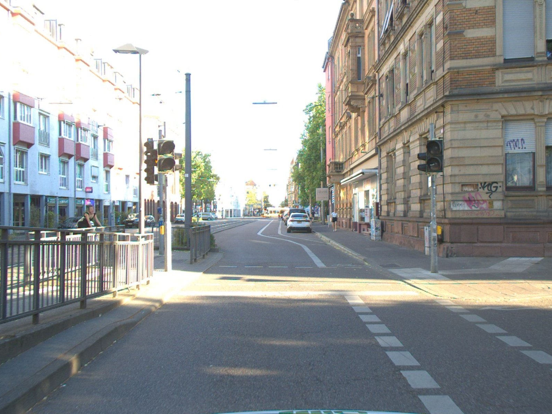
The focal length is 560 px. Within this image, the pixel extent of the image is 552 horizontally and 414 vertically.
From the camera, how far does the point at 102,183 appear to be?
204 ft

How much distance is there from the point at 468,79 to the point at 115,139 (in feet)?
183

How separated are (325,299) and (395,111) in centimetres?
1711

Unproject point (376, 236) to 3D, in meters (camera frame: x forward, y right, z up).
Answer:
(27.60, 5.01, -1.38)

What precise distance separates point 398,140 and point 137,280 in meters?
17.3

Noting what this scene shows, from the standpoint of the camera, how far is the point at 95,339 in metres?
5.91

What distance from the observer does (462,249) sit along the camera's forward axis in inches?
659

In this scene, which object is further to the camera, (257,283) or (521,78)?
(521,78)

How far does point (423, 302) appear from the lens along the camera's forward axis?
8.99 metres

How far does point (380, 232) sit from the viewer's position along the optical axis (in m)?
27.6

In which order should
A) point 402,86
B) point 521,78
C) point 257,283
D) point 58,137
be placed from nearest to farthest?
1. point 257,283
2. point 521,78
3. point 402,86
4. point 58,137

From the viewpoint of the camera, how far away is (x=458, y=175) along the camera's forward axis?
1694 cm

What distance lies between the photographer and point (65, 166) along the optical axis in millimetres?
52203

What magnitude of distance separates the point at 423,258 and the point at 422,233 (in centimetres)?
413

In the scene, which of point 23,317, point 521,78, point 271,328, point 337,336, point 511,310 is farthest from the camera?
point 521,78

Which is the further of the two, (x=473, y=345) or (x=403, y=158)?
(x=403, y=158)

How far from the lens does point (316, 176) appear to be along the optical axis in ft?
212

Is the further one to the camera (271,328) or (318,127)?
(318,127)

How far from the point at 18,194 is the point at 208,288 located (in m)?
36.7

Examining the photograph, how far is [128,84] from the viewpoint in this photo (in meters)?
75.7

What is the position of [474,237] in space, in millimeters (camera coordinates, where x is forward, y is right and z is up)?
(16740, 6023, -891)

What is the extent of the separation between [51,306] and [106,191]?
60.7m

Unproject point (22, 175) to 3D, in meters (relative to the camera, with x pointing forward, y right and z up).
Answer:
(43.37, -19.43, 2.29)
